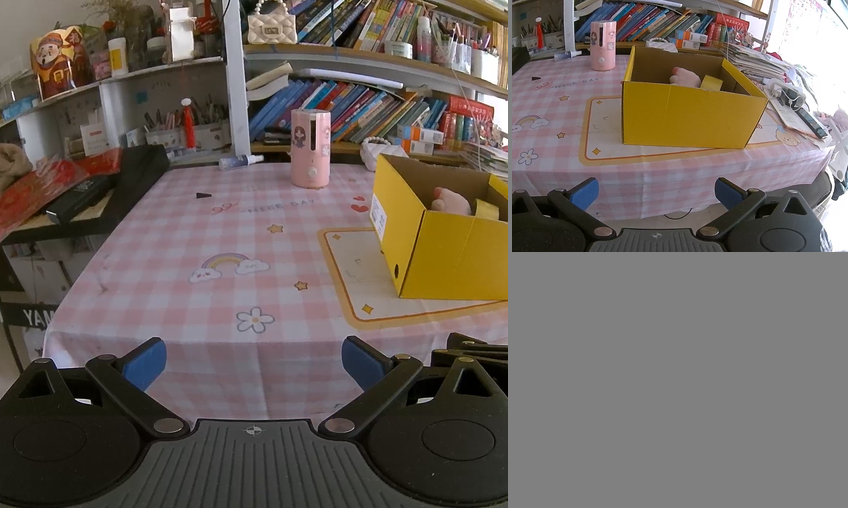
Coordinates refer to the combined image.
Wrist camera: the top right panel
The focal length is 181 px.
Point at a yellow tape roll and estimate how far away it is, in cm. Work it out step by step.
Pixel: (711, 82)
Edges: (702, 80), (721, 87)
Size in pixels = sqrt((721 - 702)**2 + (87 - 80)**2) = 20 px
Real size ~ 4.2 cm
Distance from the camera = focal length * real size / size in pixels = 181 * 4.2 / 20 = 38.0 cm
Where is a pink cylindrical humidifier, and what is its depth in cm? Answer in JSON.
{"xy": [602, 45], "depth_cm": 48.9}
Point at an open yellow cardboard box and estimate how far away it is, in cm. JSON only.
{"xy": [691, 115], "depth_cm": 27.7}
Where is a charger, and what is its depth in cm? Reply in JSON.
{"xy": [792, 98], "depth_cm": 50.7}
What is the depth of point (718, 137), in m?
0.312
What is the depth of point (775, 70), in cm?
60.7
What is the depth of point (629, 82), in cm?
23.5
